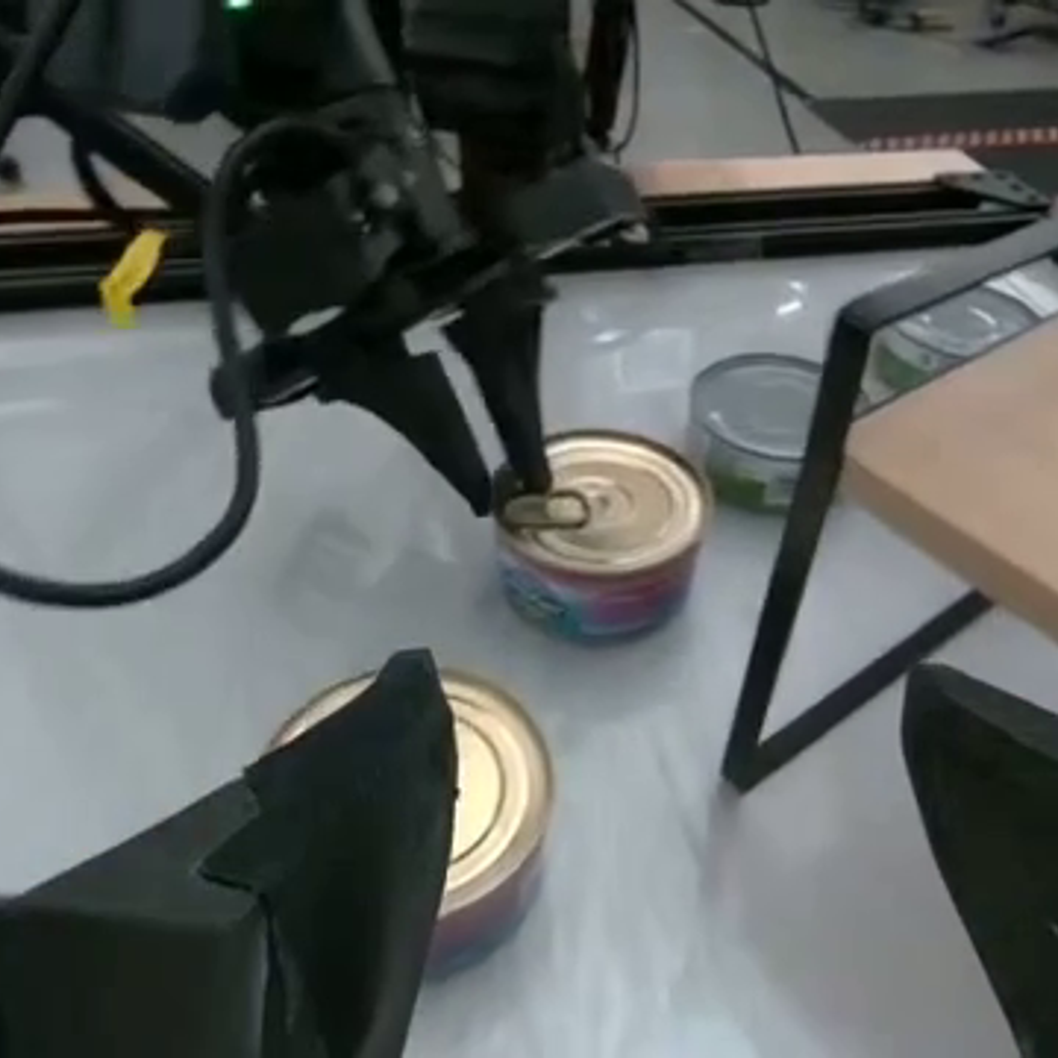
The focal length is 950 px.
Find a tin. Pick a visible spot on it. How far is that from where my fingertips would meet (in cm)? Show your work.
Where the fingertips would meet: pixel (689, 696), depth ≈ 10.9 cm
Tin: pixel (598, 571), depth ≈ 35.3 cm
Forward = object depth − fingertip depth = 35.3 − 10.9 = 24.4 cm
Right of the fingertips ≈ -1.0 cm
Down from the fingertips ≈ -0.5 cm
Total distance = √(forward² + right² + down²) = √(24.4² + (-1.0)² + (-0.5)²) = 24.4 cm
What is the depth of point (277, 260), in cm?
29.6
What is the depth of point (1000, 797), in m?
0.085
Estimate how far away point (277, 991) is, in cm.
6.1
